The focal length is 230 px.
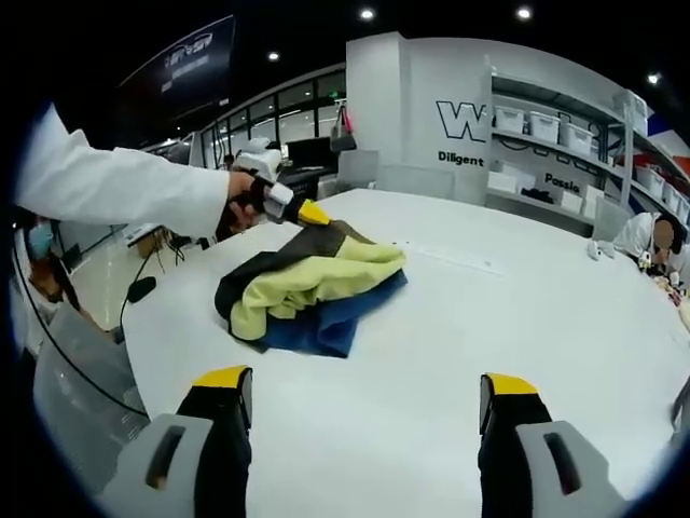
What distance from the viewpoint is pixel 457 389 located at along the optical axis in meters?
0.21

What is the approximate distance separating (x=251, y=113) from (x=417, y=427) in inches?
220.85

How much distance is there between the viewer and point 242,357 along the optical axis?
258 millimetres

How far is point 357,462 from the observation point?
5.87 inches

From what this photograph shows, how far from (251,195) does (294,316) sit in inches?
7.29

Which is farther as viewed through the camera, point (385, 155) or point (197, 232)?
point (385, 155)

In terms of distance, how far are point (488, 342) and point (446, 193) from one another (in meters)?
0.94

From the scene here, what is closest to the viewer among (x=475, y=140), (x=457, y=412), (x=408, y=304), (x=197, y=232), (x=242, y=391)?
(x=242, y=391)

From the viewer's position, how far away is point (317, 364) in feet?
0.84

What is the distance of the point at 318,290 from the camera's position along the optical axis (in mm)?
292

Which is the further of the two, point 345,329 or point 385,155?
point 385,155

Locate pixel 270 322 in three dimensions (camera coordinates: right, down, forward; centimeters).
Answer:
(-12.3, 7.4, 29.6)

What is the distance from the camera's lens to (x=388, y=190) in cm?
118.8

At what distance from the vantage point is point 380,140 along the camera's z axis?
2288 mm

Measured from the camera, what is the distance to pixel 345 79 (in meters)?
2.69

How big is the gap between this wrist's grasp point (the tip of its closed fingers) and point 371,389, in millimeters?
122

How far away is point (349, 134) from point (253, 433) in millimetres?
2810

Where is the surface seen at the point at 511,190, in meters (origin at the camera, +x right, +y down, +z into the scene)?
(1.347, -0.688, 1.580)

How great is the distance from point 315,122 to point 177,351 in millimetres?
4055

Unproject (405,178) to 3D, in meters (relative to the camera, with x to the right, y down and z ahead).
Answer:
(0.252, -0.473, 1.110)

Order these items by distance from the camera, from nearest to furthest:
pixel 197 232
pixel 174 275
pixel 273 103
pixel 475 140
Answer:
pixel 197 232, pixel 174 275, pixel 475 140, pixel 273 103

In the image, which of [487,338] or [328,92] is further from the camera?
[328,92]

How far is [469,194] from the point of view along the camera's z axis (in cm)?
231.1

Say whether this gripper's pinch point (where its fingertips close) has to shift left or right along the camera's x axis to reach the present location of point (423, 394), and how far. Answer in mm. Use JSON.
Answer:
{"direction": "right", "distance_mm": 59}

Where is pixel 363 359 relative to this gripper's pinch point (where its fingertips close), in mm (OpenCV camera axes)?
(-4, 55, 132)

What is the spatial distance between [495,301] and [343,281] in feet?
0.85

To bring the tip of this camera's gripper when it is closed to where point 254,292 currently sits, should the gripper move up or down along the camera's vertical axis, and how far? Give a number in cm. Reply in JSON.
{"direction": "up", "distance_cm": 2.4}
